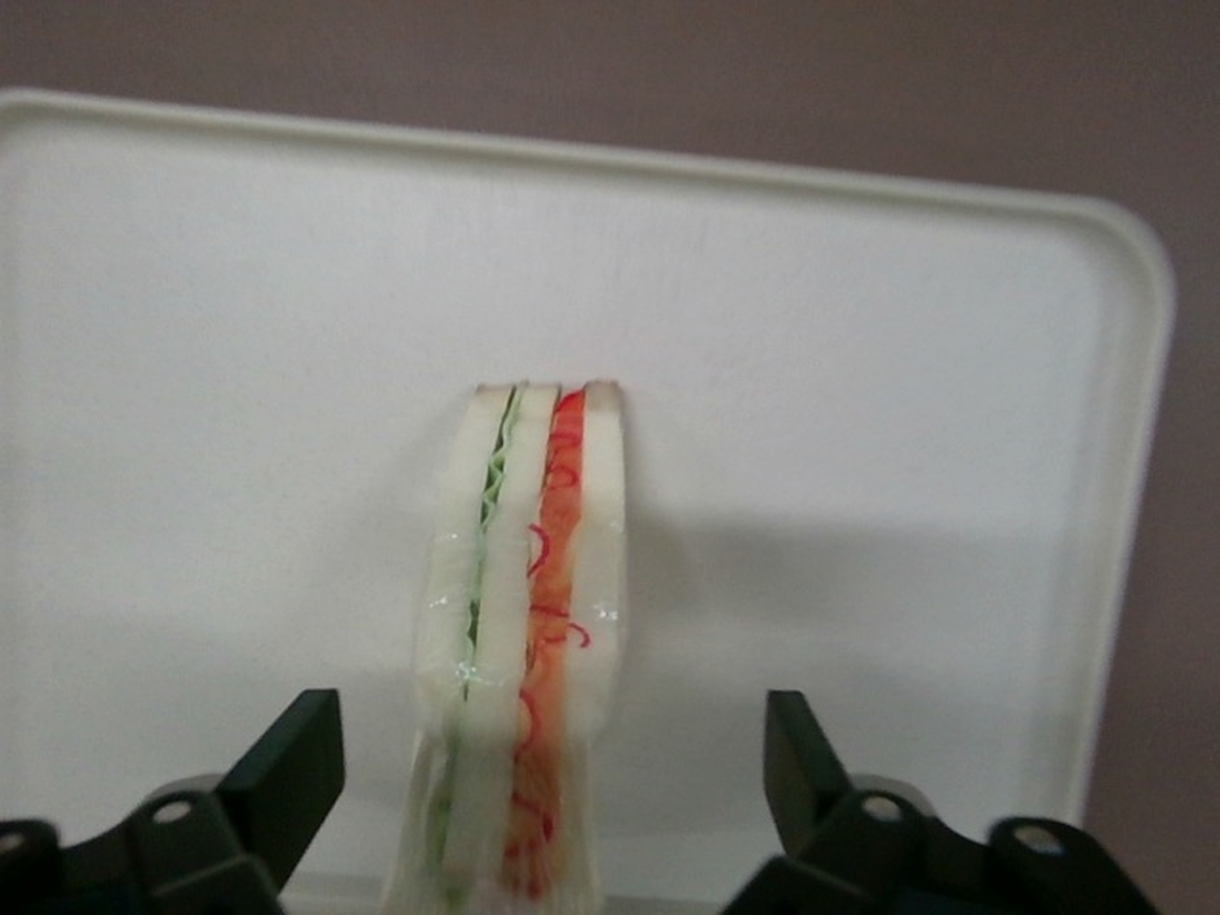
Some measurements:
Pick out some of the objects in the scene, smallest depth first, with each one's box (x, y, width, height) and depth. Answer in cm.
wrapped sandwich: [383, 383, 242, 532]; 17.4 cm
white plastic tray: [0, 93, 1172, 818]; 23.8 cm

